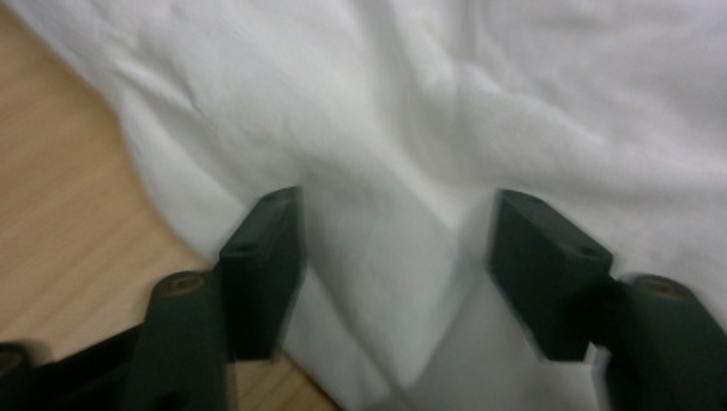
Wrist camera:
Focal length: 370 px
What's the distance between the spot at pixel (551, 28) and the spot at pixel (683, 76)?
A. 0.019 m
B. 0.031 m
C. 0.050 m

C.

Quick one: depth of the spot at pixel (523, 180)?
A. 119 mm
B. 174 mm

A.

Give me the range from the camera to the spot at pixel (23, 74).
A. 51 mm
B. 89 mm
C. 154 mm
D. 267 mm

C.

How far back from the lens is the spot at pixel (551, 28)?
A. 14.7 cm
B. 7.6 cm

A.

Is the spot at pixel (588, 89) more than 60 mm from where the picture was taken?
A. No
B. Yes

B.

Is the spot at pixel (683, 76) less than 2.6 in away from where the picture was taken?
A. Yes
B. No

B.

